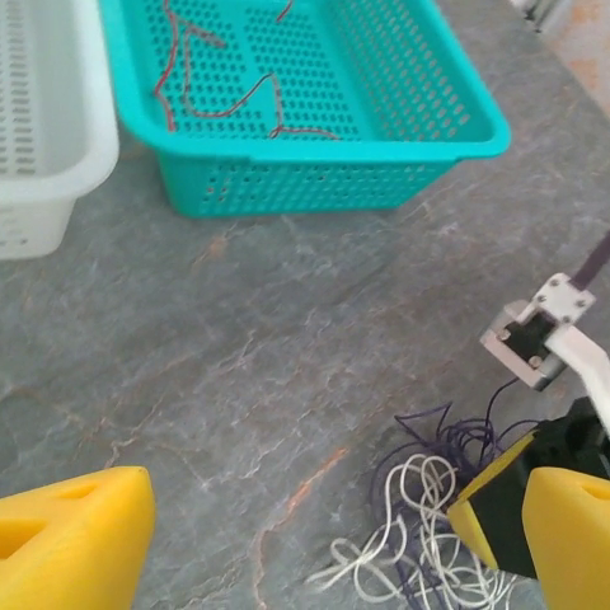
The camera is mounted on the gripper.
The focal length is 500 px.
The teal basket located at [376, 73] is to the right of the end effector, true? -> yes
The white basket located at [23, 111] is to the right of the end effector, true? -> no
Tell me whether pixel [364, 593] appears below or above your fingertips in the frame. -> below
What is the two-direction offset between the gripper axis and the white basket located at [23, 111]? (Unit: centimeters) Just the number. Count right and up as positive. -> (-22.7, 4.3)
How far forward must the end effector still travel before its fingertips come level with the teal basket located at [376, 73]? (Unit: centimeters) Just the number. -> 44.2
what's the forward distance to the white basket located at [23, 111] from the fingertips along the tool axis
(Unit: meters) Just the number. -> 0.308
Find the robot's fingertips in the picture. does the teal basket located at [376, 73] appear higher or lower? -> higher
